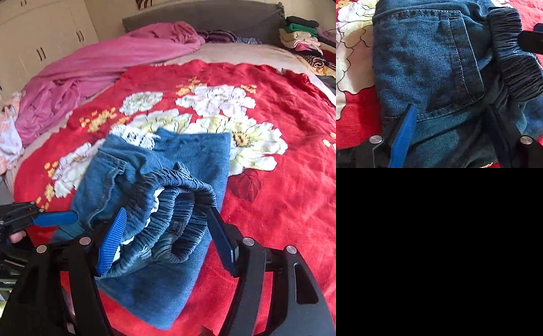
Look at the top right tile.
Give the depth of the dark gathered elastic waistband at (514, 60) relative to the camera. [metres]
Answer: 0.129 metres from the camera.
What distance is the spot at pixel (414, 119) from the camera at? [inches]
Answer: That's 4.4 inches.
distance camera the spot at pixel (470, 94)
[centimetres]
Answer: About 12.6 centimetres from the camera.
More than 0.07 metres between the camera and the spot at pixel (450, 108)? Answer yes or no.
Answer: yes
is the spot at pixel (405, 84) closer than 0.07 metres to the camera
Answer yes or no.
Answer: no
